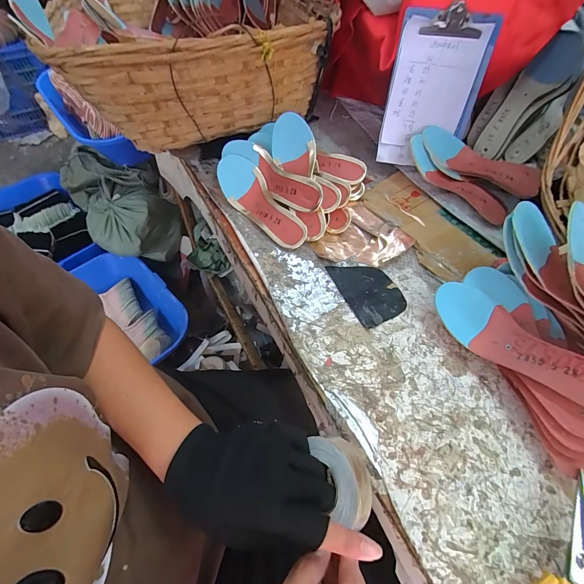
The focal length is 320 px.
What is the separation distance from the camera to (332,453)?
0.28m

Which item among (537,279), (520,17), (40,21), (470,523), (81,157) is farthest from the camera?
(81,157)

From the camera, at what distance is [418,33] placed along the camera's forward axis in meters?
0.48

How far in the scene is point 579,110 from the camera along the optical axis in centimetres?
37.6

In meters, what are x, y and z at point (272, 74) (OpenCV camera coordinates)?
(-0.030, -0.349, 0.511)

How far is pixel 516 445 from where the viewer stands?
340 mm

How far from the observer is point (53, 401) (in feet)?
0.78

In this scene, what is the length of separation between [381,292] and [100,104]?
1.717 ft

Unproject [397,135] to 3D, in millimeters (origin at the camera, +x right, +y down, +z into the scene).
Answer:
(189, -280, 569)

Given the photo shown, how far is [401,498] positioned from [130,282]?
1.22m

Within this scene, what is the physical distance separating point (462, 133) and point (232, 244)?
1.468 feet

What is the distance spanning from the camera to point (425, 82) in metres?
0.52

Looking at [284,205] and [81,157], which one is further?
[81,157]

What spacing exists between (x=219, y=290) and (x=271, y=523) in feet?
3.17

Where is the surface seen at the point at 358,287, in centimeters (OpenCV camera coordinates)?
(9.6, -0.7, 45.8)

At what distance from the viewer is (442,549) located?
0.29m

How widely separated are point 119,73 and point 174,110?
3.25 inches

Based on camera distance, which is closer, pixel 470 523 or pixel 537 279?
pixel 470 523

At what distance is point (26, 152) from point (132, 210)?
1477 millimetres

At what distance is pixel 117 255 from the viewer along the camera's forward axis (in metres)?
1.20

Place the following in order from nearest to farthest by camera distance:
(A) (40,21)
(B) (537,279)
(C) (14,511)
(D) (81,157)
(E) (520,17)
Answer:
(C) (14,511) → (B) (537,279) → (E) (520,17) → (A) (40,21) → (D) (81,157)

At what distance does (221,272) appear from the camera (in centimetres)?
117.7

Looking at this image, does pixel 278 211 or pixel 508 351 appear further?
pixel 278 211
